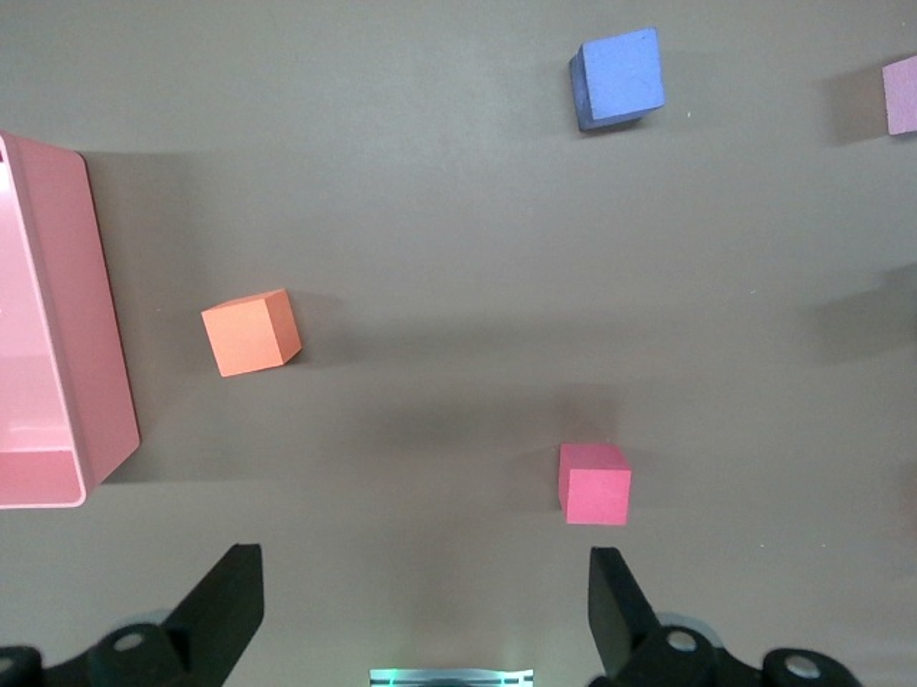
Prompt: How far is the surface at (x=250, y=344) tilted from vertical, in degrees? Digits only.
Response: 88

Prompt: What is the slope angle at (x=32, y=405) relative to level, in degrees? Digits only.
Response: 0

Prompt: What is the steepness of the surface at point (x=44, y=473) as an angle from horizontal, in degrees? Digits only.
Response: 83

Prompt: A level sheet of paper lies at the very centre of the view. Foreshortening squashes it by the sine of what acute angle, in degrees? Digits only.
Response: 76

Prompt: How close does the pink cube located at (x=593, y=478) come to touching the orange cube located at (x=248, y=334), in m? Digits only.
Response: 0.277

